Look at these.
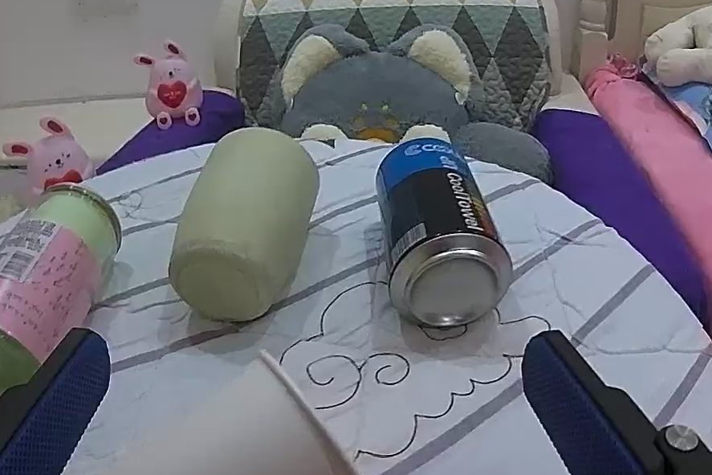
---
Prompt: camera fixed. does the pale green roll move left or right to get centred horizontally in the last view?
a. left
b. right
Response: b.

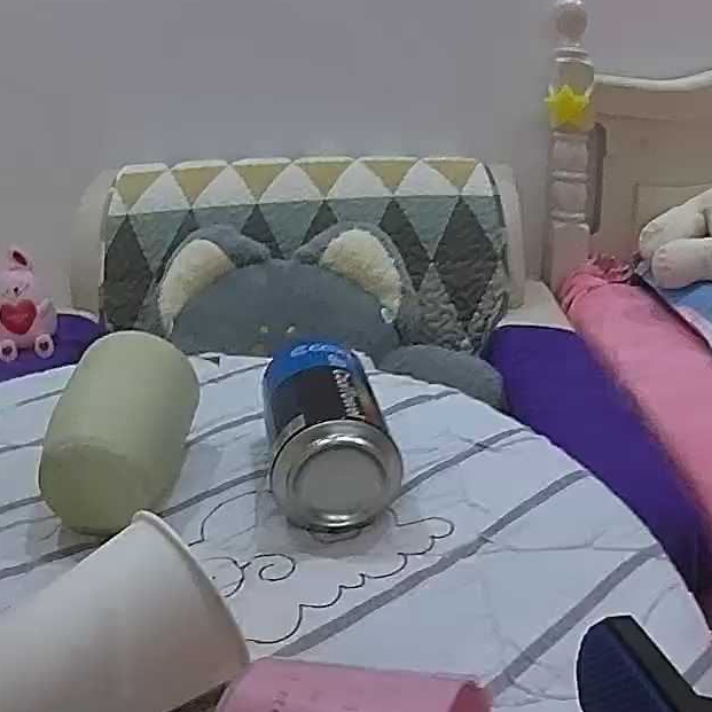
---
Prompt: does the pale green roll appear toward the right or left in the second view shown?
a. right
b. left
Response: b.

